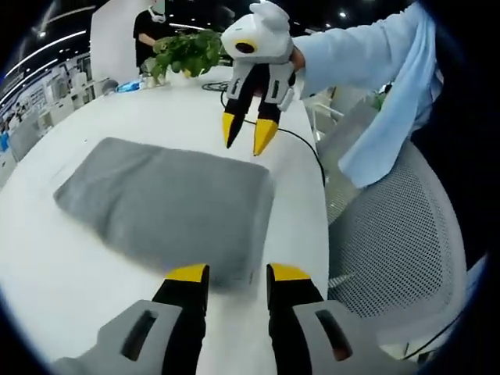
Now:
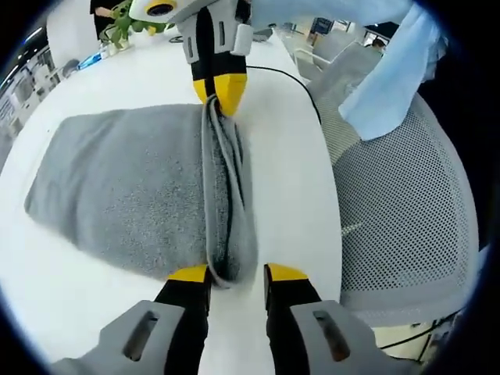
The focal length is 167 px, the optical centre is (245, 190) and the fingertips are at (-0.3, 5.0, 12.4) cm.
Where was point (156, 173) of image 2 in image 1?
[190, 201]
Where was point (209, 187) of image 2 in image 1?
[233, 216]
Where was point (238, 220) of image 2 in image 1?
[249, 246]
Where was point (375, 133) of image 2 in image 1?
[368, 180]
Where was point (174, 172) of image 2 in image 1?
[206, 202]
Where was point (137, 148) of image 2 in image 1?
[174, 179]
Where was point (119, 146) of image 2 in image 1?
[157, 176]
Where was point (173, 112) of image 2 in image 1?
[207, 158]
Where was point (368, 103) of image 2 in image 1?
[365, 154]
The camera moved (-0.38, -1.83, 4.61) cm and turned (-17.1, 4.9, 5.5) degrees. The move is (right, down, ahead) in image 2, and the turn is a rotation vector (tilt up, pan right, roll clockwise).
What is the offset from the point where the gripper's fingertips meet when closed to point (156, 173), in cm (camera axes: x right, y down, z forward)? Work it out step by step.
In image 1: (190, 201)
Lens distortion: too large to triangulate
Depth by eye ≈ 14.2 cm
Right of the camera ≈ -8.4 cm
Down from the camera ≈ -1.6 cm
From the fingertips = (right, down, depth) - fingertips = (-8.4, -1.6, 14.2) - (-0.3, 5.0, 12.4) = (-8.1, -6.6, 1.8) cm
Between the fingers? no
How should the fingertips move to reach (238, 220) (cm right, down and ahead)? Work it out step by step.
In image 1: (249, 246)
Lens distortion: too large to triangulate
Depth by eye ≈ 13.6 cm
Right of the camera = (x - centre x) · depth / focal length = (238 - 245) · 13.6 / 167 = -0.6 cm
Down from the camera = (y - centre y) · depth / focal length = (220 - 190) · 13.6 / 167 = 2.4 cm
From the fingertips = (right, down, depth) - fingertips = (-0.6, 2.4, 13.6) - (-0.3, 5.0, 12.4) = (-0.3, -2.6, 1.2) cm
Between the fingers? no
